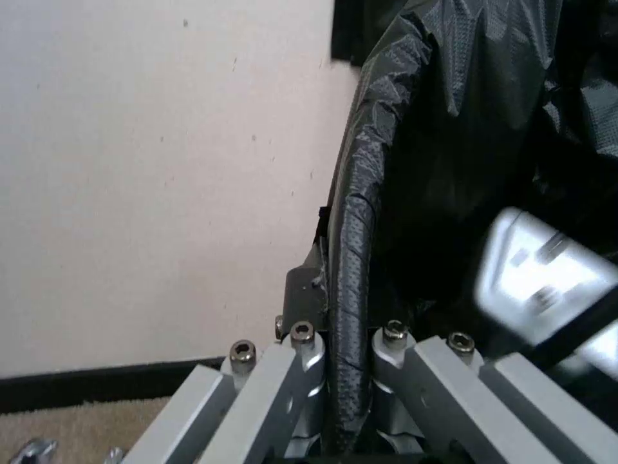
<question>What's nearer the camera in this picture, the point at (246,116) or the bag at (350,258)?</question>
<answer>bag at (350,258)</answer>
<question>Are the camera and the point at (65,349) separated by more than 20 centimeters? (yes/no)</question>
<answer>yes</answer>
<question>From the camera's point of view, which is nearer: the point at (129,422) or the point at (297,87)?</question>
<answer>point at (297,87)</answer>
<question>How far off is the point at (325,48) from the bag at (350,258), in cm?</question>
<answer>31.9</answer>
